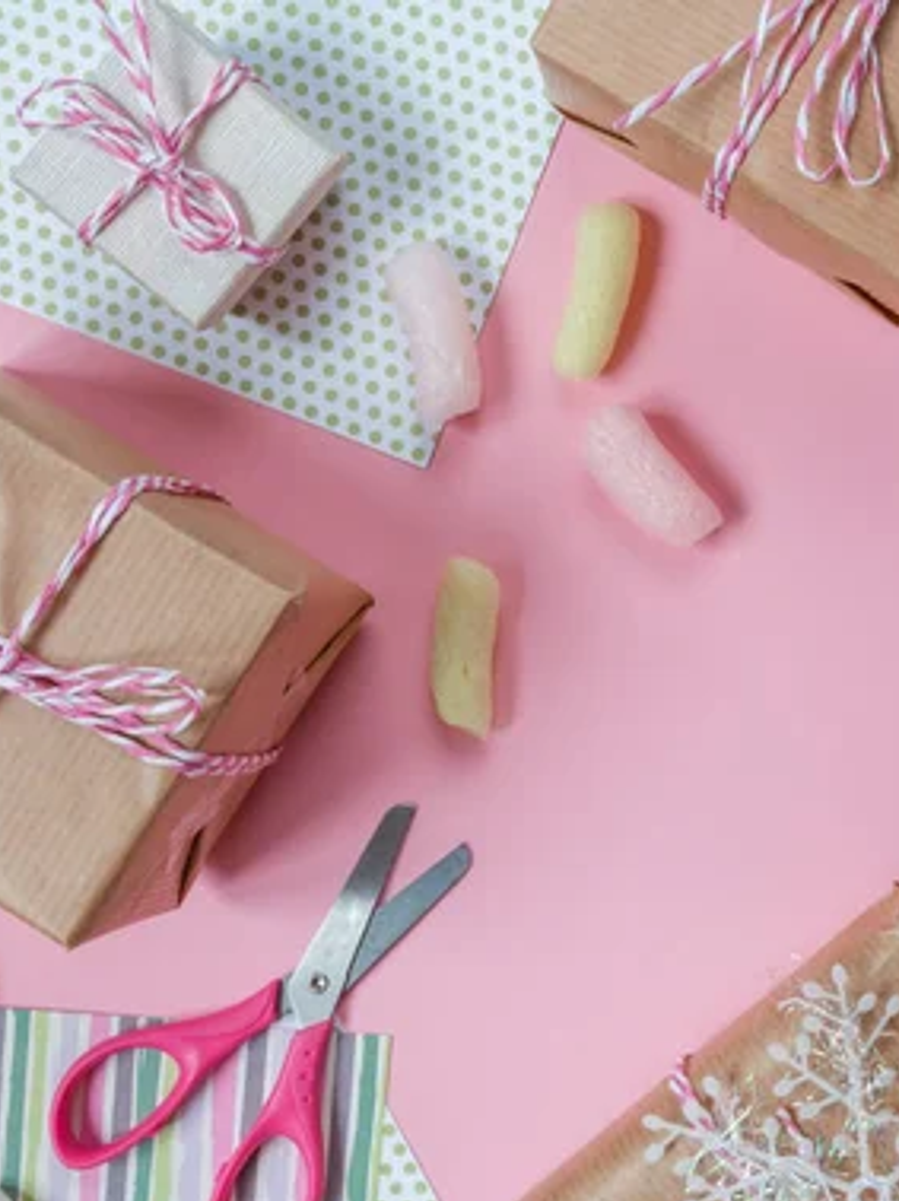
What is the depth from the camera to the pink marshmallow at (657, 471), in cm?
81.3
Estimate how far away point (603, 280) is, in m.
0.814
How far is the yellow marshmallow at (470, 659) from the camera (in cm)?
81.8
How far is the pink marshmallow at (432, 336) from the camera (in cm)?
81.4
